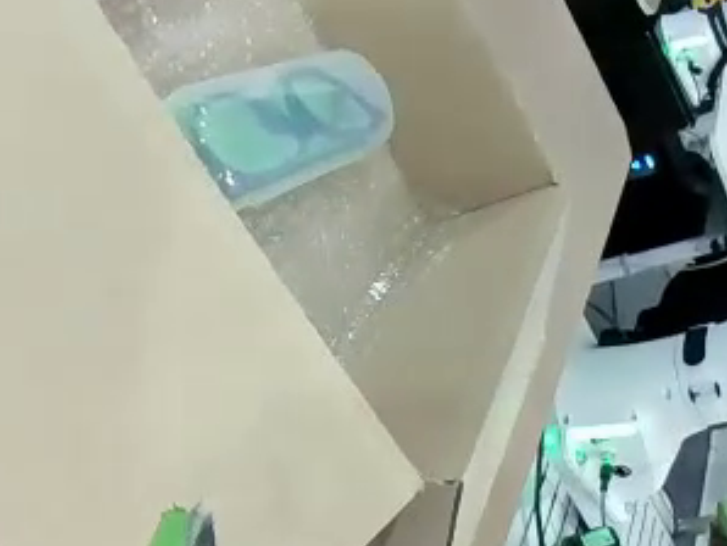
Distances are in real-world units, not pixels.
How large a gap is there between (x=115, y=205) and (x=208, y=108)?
0.144 metres

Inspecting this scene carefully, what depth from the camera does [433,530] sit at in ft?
1.623

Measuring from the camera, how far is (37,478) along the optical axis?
0.255 m

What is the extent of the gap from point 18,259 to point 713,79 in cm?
201.9

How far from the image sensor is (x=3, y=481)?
0.249 meters

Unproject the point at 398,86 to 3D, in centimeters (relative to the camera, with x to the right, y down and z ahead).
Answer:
(2.0, -11.3, 52.7)

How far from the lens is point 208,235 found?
0.923 feet

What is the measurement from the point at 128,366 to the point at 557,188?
0.319 meters

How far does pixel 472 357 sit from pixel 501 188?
0.168m

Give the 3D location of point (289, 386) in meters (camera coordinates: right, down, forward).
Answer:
(-0.026, 0.038, 0.299)

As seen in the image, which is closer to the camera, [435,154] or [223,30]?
[223,30]

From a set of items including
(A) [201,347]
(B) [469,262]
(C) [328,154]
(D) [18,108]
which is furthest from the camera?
(B) [469,262]

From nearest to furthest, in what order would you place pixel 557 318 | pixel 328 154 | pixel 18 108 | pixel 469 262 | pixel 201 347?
pixel 18 108 → pixel 201 347 → pixel 328 154 → pixel 469 262 → pixel 557 318

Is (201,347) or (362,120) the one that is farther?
(362,120)

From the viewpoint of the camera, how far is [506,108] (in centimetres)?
51.0

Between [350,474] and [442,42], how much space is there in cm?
28.4

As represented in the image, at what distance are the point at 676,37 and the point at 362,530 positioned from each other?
6.100 ft

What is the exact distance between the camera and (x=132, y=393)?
0.885ft

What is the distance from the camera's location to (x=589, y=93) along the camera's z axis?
35.83 inches

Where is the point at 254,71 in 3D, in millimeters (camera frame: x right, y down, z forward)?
(-55, -99, 430)

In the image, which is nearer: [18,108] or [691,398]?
[18,108]

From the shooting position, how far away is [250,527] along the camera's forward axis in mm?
292

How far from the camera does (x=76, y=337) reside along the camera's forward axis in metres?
0.260
